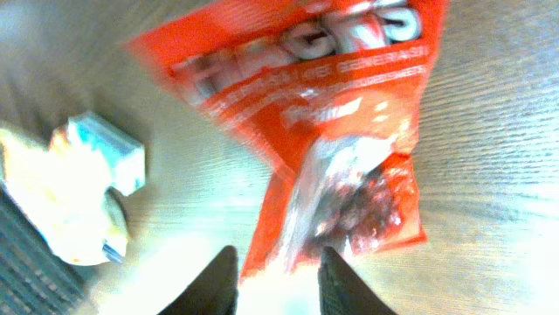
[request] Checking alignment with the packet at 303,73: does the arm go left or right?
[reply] right
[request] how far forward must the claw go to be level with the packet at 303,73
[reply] approximately 2.0 in
